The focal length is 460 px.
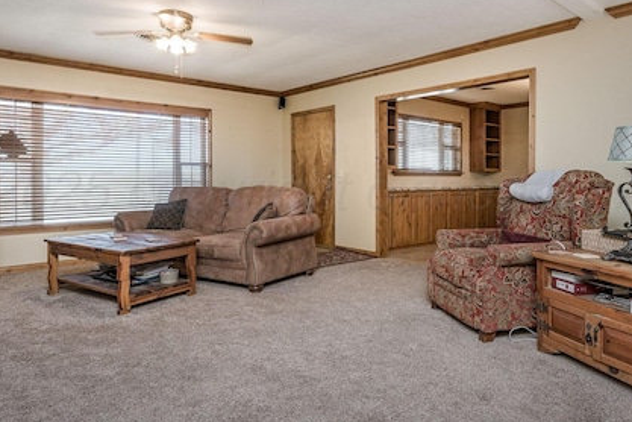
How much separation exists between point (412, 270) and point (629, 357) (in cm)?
296

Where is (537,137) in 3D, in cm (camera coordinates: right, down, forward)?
(211, -70, 421)

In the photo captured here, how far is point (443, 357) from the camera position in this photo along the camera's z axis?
2.68m

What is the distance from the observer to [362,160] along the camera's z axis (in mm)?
6133

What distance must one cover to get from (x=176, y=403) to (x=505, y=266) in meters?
2.07

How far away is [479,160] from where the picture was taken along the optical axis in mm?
7741

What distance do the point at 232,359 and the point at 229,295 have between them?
1.46m

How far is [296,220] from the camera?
460 cm

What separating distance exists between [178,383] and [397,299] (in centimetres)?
207

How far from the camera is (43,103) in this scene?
5379mm

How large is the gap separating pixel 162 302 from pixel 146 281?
0.37m

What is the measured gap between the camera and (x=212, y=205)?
544 cm

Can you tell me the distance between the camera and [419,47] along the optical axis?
4.79m

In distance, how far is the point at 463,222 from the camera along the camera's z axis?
297 inches

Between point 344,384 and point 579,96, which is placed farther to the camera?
point 579,96

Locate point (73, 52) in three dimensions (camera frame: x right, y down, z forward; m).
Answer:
(-2.65, -1.74, 5.07)

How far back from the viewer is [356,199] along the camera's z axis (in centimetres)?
628

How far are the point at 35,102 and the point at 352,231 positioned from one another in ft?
13.6

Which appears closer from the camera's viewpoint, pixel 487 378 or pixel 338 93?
pixel 487 378

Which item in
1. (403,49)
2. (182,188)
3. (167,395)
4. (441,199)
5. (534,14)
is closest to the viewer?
(167,395)

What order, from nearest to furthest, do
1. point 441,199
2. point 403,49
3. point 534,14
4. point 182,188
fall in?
point 534,14 → point 403,49 → point 182,188 → point 441,199

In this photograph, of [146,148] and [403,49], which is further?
[146,148]

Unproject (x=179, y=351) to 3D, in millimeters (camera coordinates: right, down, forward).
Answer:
(-823, 849, 2850)
